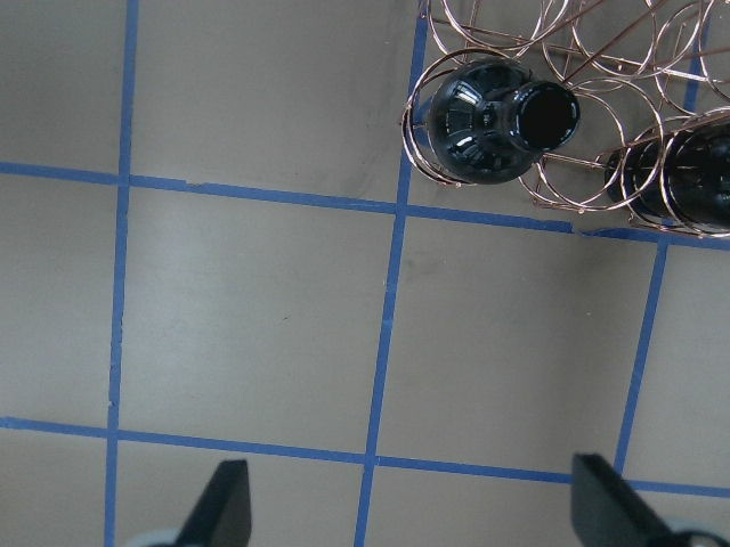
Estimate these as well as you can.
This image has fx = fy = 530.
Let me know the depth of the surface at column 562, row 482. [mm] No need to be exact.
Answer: about 509 mm
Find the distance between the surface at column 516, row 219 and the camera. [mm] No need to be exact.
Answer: about 469 mm
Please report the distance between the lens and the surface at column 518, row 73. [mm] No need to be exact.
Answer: about 295 mm
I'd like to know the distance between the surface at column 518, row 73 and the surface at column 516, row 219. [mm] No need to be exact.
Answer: about 192 mm
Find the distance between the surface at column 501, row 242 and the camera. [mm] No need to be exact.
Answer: about 473 mm
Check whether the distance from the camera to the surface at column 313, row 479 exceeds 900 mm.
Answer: no
